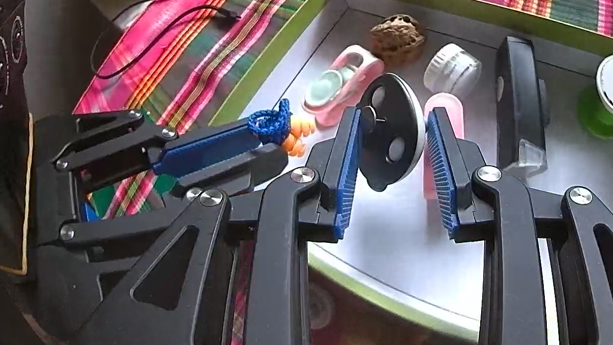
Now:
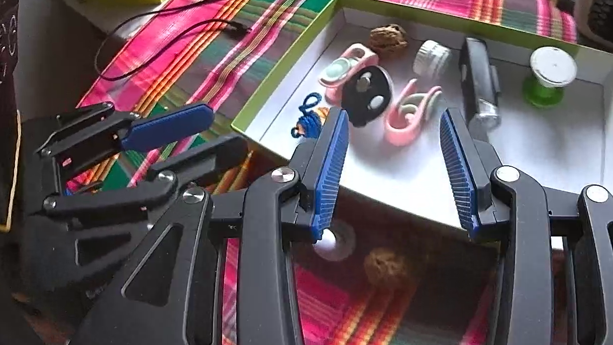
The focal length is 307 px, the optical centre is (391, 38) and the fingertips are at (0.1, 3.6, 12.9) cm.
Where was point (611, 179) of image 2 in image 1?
out of view
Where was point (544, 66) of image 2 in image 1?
out of view
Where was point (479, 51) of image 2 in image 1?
[523, 57]
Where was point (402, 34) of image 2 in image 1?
[416, 27]
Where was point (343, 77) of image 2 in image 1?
[336, 96]
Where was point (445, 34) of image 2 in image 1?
[477, 27]
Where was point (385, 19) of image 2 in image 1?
[395, 5]
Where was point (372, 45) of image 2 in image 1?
[376, 46]
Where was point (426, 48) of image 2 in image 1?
[443, 56]
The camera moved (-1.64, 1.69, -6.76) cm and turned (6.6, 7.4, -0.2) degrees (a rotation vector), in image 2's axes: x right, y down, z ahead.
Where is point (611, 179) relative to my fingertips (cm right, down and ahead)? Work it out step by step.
In image 1: out of view, so can't triangulate
Estimated depth ≈ 14.3 cm
Right of the camera ≈ 14.1 cm
Down from the camera ≈ 9.0 cm
From the fingertips = (right, down, depth) − fingertips = (14.1, 9.0, 14.3) − (0.1, 3.6, 12.9) = (14.0, 5.4, 1.4) cm
Between the fingers? no
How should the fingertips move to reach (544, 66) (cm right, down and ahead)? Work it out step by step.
In image 1: out of view, so can't triangulate
Estimated depth ≈ 19.0 cm
Right of the camera ≈ 10.4 cm
Down from the camera ≈ 1.9 cm
From the fingertips = (right, down, depth) − fingertips = (10.4, 1.9, 19.0) − (0.1, 3.6, 12.9) = (10.3, -1.7, 6.1) cm
Between the fingers? no
